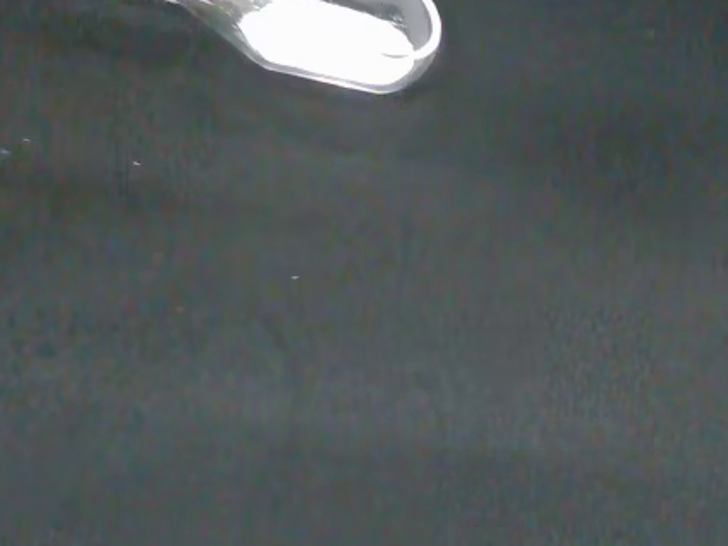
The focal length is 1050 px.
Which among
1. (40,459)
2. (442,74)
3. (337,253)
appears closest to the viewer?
(40,459)

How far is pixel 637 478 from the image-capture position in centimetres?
23.8

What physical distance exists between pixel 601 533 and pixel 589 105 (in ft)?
0.418

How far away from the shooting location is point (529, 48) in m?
0.309

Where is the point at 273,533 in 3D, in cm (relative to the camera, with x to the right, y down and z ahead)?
(-1.9, 5.6, 22.6)

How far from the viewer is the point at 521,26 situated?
314 mm

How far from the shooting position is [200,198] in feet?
0.890

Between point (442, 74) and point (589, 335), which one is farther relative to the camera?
point (442, 74)

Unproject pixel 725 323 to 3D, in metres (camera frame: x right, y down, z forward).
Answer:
(0.092, 0.013, 0.262)

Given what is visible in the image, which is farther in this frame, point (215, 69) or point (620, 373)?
point (215, 69)

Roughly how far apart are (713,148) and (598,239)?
0.050 m

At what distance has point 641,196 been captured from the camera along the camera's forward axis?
28.2 centimetres

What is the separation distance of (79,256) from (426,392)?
0.295 feet

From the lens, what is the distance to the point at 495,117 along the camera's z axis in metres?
0.294

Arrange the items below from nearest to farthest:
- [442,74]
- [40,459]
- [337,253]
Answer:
[40,459] → [337,253] → [442,74]

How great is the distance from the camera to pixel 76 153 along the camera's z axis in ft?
0.906

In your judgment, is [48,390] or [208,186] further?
[208,186]

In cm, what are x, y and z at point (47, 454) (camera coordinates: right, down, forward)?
(-6.8, 3.9, 23.2)

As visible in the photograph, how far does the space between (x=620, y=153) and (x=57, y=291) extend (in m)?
0.153

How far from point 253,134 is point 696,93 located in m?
0.130

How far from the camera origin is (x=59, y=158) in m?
0.275

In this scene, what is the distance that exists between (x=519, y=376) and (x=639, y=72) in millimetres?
111

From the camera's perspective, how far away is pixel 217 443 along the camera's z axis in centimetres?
23.6
